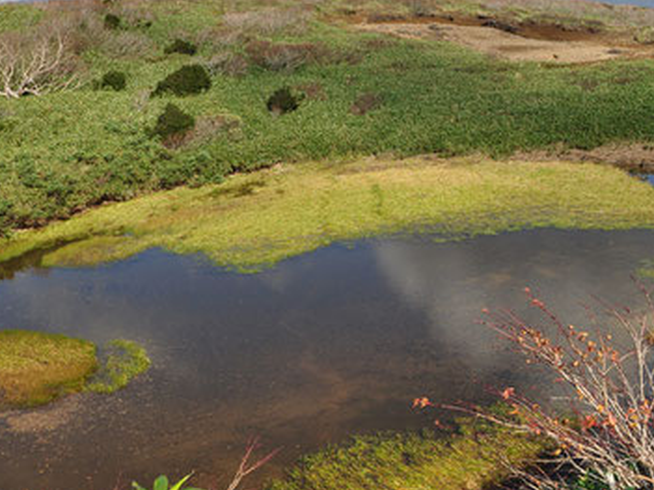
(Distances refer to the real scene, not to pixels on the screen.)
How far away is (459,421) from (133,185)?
643 inches

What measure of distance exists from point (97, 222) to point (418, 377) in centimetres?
1302

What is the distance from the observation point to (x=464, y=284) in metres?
14.7

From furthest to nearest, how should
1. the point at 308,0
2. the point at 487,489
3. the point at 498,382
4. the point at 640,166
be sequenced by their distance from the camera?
1. the point at 308,0
2. the point at 640,166
3. the point at 498,382
4. the point at 487,489

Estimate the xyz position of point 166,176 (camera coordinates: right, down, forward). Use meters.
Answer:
(-6.13, -2.63, 23.05)

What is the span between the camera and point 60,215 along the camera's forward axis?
66.6 ft

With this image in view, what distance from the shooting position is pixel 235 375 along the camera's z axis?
11.4 metres

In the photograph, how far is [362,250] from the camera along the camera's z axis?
17060 mm

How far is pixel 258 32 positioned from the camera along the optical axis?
1737 inches

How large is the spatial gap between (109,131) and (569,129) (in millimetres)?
18978

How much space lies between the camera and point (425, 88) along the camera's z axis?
32415 millimetres

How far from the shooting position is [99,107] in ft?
94.1

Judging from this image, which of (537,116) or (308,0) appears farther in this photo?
(308,0)

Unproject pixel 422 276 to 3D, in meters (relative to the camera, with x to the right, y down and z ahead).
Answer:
(2.23, 0.75, 15.30)

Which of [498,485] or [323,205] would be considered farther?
[323,205]

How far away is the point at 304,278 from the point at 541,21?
4527 cm

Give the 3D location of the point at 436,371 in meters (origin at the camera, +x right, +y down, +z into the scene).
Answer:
(1.90, 2.24, 11.34)

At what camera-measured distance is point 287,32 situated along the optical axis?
4442cm

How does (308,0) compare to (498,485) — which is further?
(308,0)

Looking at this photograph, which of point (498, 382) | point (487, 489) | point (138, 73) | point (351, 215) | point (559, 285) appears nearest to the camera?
point (487, 489)

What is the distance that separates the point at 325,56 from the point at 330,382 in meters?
31.2

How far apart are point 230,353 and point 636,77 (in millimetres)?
28347

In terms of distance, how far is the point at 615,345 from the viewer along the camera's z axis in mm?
11745
